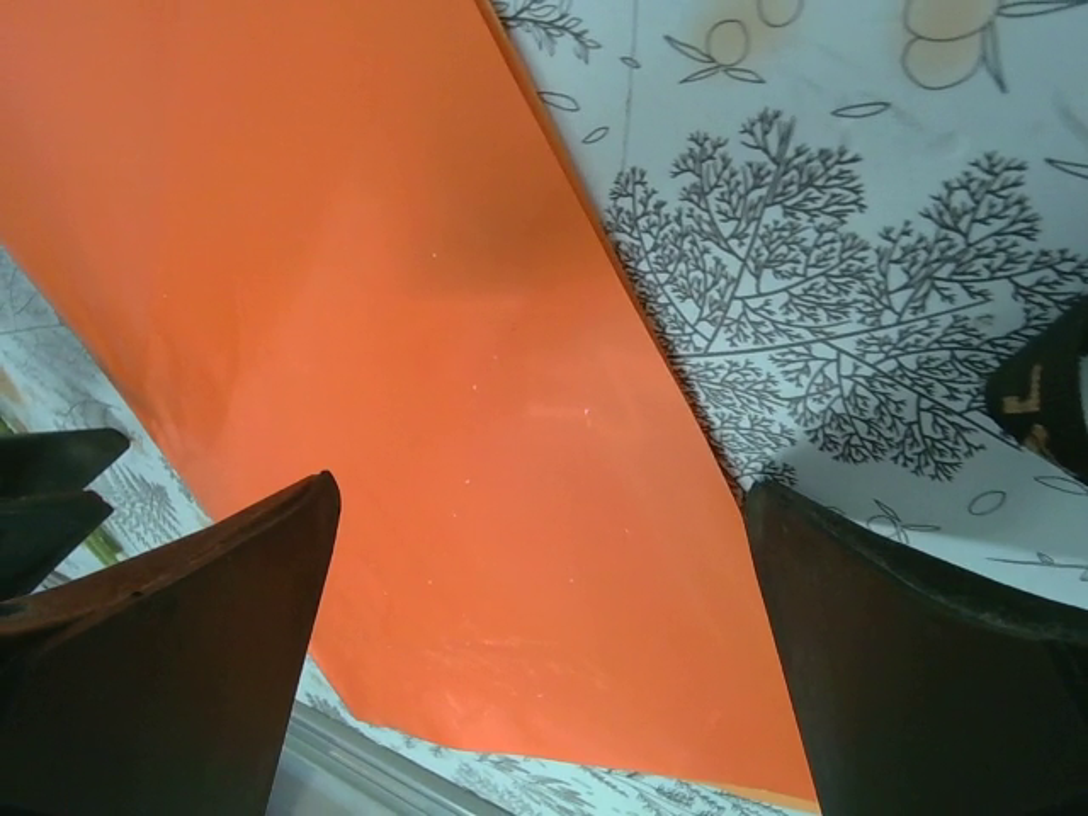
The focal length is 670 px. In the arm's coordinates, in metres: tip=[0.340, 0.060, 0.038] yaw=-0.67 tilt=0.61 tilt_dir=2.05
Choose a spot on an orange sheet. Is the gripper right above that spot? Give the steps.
Orange sheet: at (300, 213)
Spot straight below the gripper: (594, 432)
Gap right in the image ≈ -0.090 m
Gap up in the image ≈ 0.040 m
Image right, in the arm's axes = (cos(yaw), sin(yaw)) = (cos(-0.67), sin(-0.67)) = (0.784, -0.621)
Image up, in the arm's axes = (-sin(yaw), cos(yaw)) = (0.621, 0.784)
Move = gap right × image right + gap up × image up = -0.090 × (0.784, -0.621) + 0.040 × (0.621, 0.784) = (-0.046, 0.087) m
Goal = tip + move = (0.340, 0.060) + (-0.046, 0.087) = (0.294, 0.147) m
Distance to move = √((-0.046)² + 0.087²) = 0.098 m
Lined up (within 0.02 m)? 0.098 ≥ 0.02, so no
